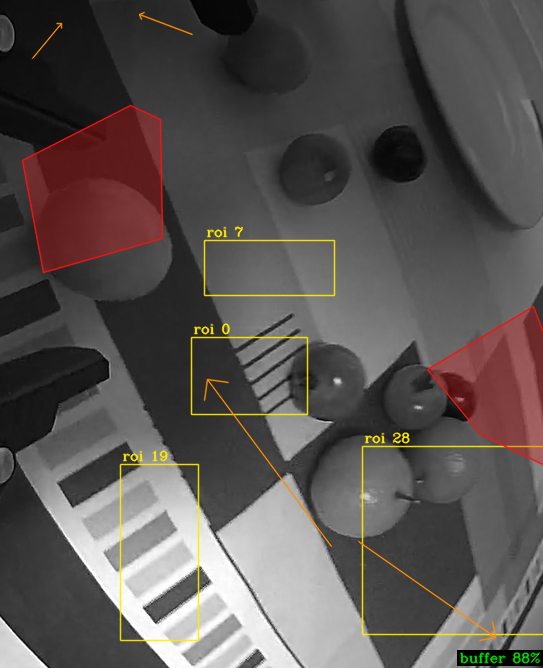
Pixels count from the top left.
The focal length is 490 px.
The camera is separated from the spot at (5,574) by 11.3 centimetres.
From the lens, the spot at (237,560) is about 16.5 centimetres away.
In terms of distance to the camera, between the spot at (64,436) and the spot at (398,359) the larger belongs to the spot at (398,359).
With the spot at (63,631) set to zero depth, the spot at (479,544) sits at 16.7 centimetres.
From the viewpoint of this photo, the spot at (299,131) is 19.7 centimetres away.
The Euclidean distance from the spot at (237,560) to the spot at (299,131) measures 17.4 centimetres.
